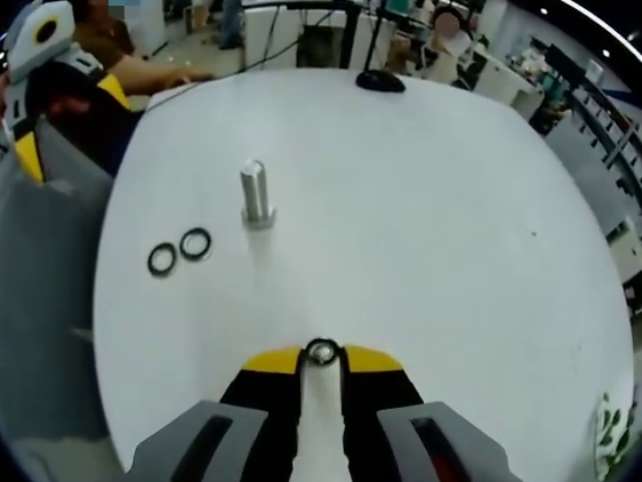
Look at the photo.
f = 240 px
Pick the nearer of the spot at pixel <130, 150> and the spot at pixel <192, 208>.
It's the spot at pixel <192, 208>.
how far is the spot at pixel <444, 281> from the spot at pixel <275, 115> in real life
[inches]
Estimated: 12.3 inches.
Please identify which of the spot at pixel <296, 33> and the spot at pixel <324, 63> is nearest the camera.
The spot at pixel <296, 33>, I think.
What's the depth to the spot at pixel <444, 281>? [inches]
The depth is 8.7 inches.
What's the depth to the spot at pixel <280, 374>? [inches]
3.1 inches or so.
